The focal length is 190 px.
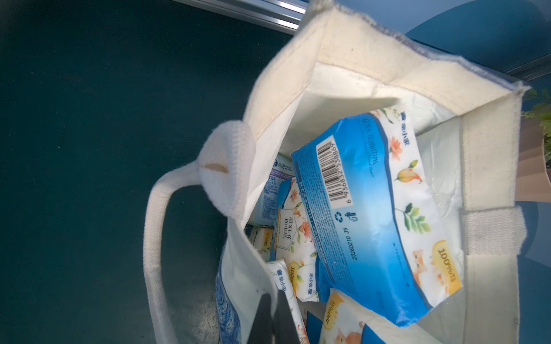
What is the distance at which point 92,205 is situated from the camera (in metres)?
0.276

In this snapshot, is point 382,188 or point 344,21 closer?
point 344,21

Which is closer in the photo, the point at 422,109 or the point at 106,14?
the point at 422,109

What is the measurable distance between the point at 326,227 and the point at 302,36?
4.75 inches

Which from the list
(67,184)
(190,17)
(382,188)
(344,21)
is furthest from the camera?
(190,17)

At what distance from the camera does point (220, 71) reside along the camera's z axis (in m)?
0.343

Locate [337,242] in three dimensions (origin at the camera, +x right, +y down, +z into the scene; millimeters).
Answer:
(49, 52, 147)

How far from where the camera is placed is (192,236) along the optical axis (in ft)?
1.047

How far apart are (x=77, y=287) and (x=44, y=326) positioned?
5.5 centimetres

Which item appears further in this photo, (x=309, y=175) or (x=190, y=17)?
(x=190, y=17)

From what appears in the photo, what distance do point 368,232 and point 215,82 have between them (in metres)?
0.323

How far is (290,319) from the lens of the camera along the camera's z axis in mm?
71

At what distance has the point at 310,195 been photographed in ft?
0.513

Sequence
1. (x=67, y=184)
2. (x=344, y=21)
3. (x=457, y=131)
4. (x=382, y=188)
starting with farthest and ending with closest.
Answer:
1. (x=67, y=184)
2. (x=457, y=131)
3. (x=382, y=188)
4. (x=344, y=21)

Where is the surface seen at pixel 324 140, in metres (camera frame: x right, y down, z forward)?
(0.036, -0.020, 0.136)

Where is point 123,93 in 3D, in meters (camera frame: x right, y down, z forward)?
(-0.228, -0.109, 0.293)

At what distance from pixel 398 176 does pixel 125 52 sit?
392mm

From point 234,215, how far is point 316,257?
122 millimetres

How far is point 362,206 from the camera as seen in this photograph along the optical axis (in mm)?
128

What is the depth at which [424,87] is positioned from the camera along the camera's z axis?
13.3 centimetres

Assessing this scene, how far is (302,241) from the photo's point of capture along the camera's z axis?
17.7 centimetres

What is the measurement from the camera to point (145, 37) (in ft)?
1.001

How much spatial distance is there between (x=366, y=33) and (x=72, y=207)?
388 mm
